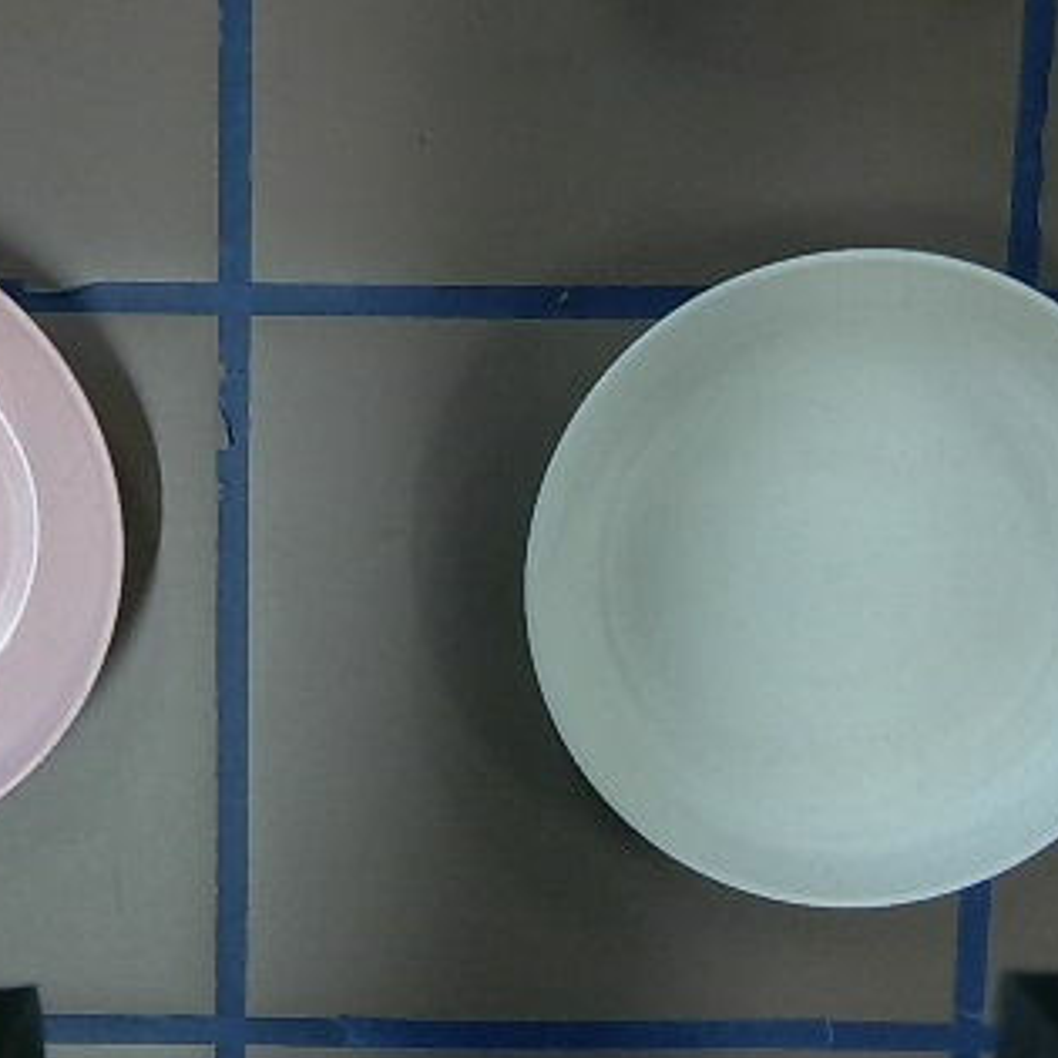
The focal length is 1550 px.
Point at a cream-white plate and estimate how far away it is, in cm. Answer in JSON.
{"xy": [861, 535], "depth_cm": 48.8}
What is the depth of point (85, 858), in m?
0.51
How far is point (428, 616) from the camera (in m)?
0.50
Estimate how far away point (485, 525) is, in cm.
49.4
